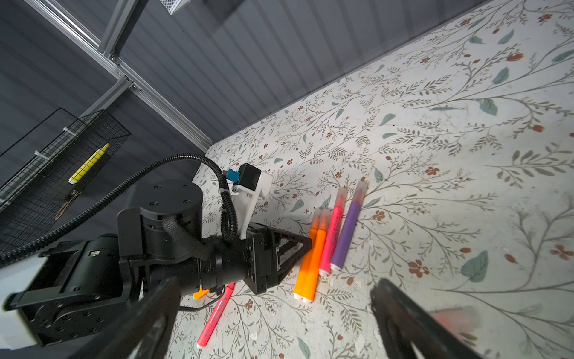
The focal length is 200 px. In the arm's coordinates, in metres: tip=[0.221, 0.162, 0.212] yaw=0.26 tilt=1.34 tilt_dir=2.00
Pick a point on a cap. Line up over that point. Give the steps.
Cap: pixel (341, 193)
Spot straight below the gripper: (391, 350)
Gap right in the image ≈ 0.003 m
Gap up in the image ≈ 0.189 m
Image right, in the arm's axes = (cos(yaw), sin(yaw)) = (cos(0.26), sin(0.26)) = (0.966, 0.257)
Image up, in the arm's axes = (-sin(yaw), cos(yaw)) = (-0.257, 0.966)
Move = gap right × image right + gap up × image up = 0.003 × (0.966, 0.257) + 0.189 × (-0.257, 0.966) = (-0.046, 0.183) m
Goal = tip + move = (0.221, 0.162) + (-0.046, 0.183) = (0.175, 0.345) m
Distance to move = √((-0.046)² + 0.183²) = 0.189 m
Lined up already (within 0.02 m)? 0.189 ≥ 0.02, so no
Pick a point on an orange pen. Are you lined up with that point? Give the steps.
Orange pen: pixel (303, 271)
Spot straight below the gripper: (391, 350)
Gap right in the image ≈ -0.084 m
Gap up in the image ≈ 0.093 m
Image right, in the arm's axes = (cos(yaw), sin(yaw)) = (cos(0.26), sin(0.26)) = (0.966, 0.257)
Image up, in the arm's axes = (-sin(yaw), cos(yaw)) = (-0.257, 0.966)
Move = gap right × image right + gap up × image up = -0.084 × (0.966, 0.257) + 0.093 × (-0.257, 0.966) = (-0.105, 0.068) m
Goal = tip + move = (0.221, 0.162) + (-0.105, 0.068) = (0.116, 0.230) m
Distance to move = √((-0.105)² + 0.068²) = 0.125 m
Lined up (within 0.02 m)? 0.125 ≥ 0.02, so no
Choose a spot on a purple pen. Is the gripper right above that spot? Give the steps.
Purple pen: pixel (345, 236)
Spot straight below the gripper: (391, 350)
Gap right in the image ≈ -0.010 m
Gap up in the image ≈ 0.119 m
Image right, in the arm's axes = (cos(yaw), sin(yaw)) = (cos(0.26), sin(0.26)) = (0.966, 0.257)
Image up, in the arm's axes = (-sin(yaw), cos(yaw)) = (-0.257, 0.966)
Move = gap right × image right + gap up × image up = -0.010 × (0.966, 0.257) + 0.119 × (-0.257, 0.966) = (-0.040, 0.112) m
Goal = tip + move = (0.221, 0.162) + (-0.040, 0.112) = (0.181, 0.274) m
Distance to move = √((-0.040)² + 0.112²) = 0.119 m
Lined up (within 0.02 m)? 0.119 ≥ 0.02, so no
